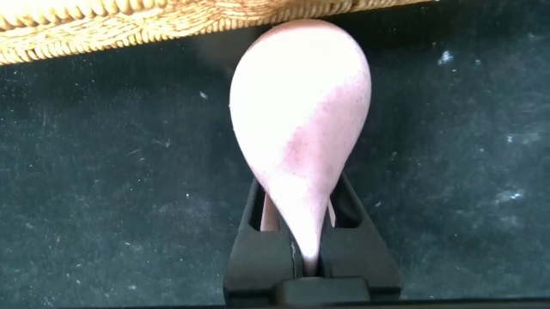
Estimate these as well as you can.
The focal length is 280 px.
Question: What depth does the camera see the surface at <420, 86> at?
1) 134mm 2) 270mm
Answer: 1

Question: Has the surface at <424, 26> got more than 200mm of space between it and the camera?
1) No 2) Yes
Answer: 1

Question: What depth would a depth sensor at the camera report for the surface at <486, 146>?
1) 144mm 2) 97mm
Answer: 1

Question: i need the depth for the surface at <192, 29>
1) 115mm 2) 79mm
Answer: 1

